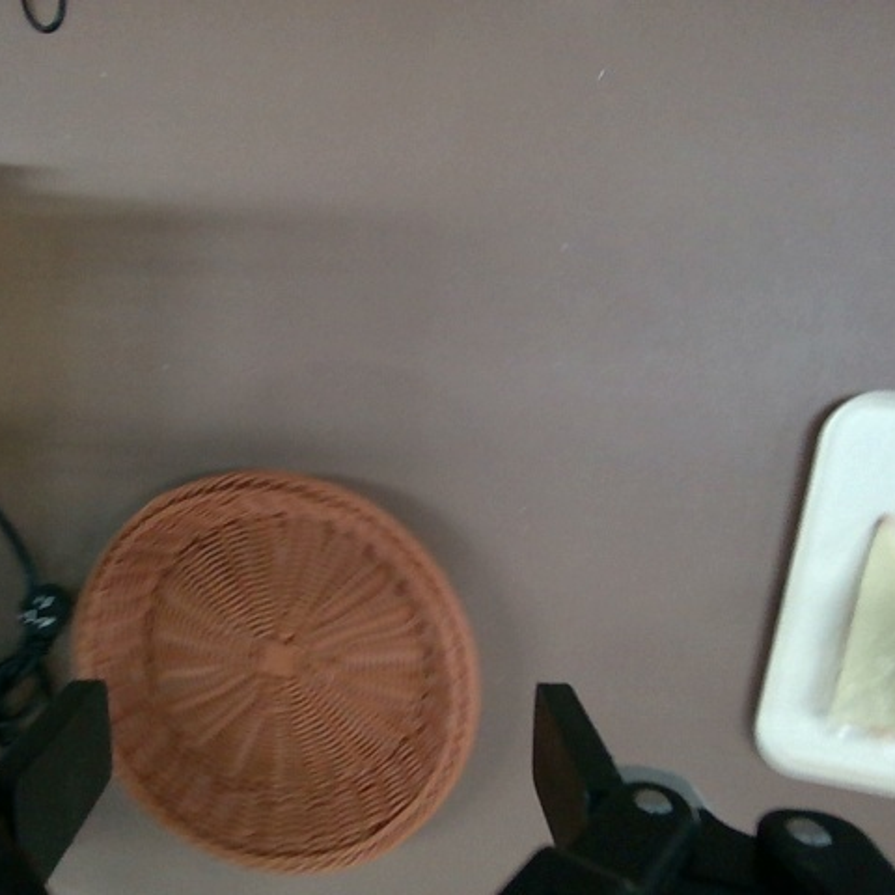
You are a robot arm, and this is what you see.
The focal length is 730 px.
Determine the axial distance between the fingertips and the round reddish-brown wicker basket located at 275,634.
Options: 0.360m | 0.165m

0.360m

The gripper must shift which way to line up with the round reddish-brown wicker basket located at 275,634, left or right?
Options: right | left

left

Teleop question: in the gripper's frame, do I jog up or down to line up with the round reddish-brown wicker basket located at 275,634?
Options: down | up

down

